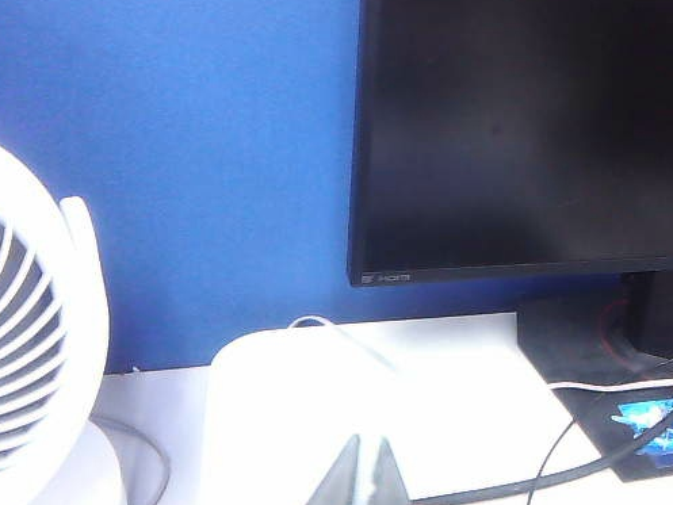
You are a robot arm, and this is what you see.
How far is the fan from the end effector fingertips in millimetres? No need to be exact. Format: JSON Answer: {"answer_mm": 255}
